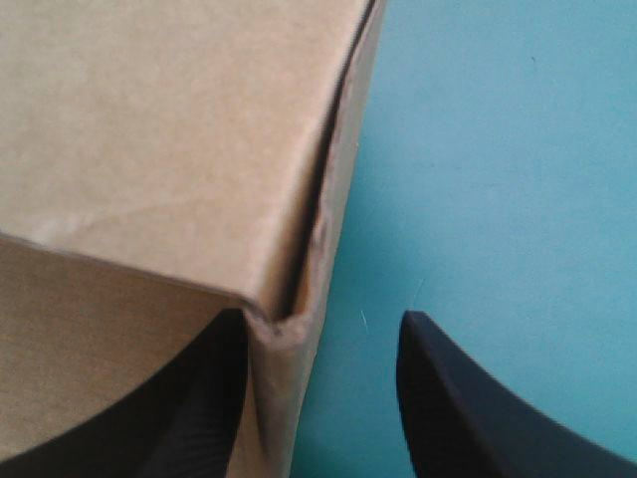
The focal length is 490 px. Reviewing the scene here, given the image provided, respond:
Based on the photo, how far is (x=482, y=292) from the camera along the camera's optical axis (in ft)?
0.81

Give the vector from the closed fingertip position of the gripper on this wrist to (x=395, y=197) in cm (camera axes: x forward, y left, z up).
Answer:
(12.9, -3.9, 4.1)

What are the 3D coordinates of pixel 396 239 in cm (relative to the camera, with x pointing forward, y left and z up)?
(25.2, -4.1, -1.2)

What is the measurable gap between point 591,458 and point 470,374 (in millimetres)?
26

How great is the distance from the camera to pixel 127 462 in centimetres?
6.1

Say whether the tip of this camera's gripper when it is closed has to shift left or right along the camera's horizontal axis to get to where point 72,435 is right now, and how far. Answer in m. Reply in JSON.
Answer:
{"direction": "left", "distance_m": 0.035}

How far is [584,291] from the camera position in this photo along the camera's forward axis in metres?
0.24

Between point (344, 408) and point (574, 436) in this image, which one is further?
point (344, 408)

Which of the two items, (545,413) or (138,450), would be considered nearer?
(138,450)

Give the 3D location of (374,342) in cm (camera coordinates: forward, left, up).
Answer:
(25.4, -2.9, -6.5)

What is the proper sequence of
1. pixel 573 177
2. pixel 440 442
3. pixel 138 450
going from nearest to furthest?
pixel 138 450
pixel 440 442
pixel 573 177

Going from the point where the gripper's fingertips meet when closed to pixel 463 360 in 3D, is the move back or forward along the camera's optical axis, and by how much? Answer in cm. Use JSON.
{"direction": "back", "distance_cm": 2.8}

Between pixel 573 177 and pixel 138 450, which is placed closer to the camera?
pixel 138 450

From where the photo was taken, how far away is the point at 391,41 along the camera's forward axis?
248 mm

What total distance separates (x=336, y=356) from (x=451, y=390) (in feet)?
0.58

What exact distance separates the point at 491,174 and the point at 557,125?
3.9 cm

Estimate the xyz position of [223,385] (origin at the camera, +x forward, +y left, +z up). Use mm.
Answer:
(96, 18, -33)

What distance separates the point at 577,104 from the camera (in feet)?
0.79

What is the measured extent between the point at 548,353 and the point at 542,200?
75 millimetres

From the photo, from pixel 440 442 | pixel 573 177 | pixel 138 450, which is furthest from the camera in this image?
pixel 573 177

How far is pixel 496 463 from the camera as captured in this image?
63mm

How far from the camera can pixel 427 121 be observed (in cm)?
24.8

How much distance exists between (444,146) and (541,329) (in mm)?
102

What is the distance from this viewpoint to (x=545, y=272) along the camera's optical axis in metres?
0.24

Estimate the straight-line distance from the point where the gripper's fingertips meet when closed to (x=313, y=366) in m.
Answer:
0.14

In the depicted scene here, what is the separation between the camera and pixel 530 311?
24.6 cm

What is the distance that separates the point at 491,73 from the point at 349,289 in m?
0.13
